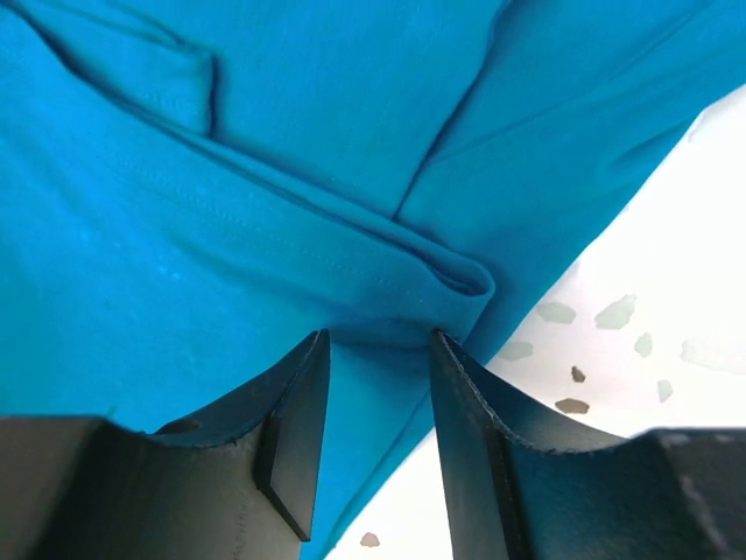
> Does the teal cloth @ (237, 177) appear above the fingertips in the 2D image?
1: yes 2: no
1
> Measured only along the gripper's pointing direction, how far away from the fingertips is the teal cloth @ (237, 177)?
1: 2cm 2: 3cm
2
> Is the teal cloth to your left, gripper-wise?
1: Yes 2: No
1
